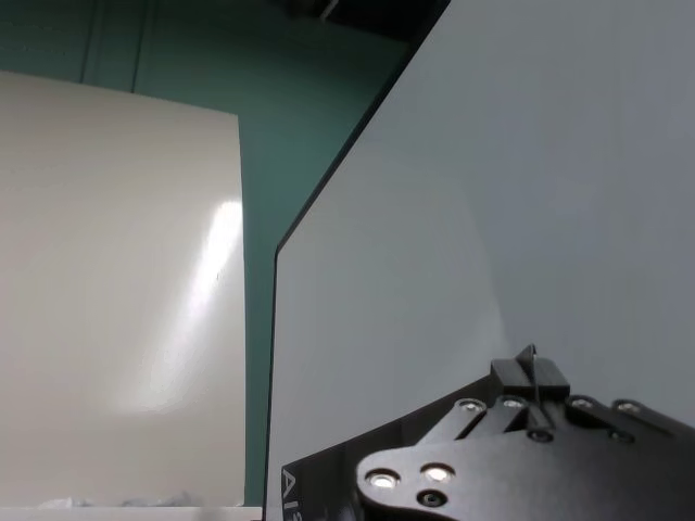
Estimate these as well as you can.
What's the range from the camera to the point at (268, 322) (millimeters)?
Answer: Approximately 1886 mm.
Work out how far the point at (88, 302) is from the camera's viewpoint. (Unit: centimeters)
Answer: Approximately 149.6 cm.
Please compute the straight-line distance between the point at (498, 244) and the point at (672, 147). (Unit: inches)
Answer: Approximately 5.7 in.
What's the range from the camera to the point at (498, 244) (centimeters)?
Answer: Approximately 43.5 cm.
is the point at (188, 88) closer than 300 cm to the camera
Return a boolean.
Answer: True
